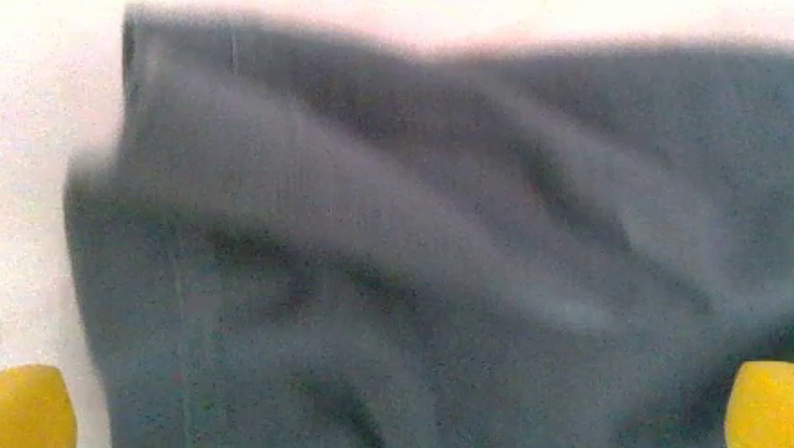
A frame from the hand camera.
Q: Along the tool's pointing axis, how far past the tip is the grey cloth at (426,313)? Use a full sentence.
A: Looking down the gripper's axis, the fingertips are behind the grey cloth at (426,313) by 0.036 meters.
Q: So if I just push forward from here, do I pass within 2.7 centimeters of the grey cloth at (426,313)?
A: yes
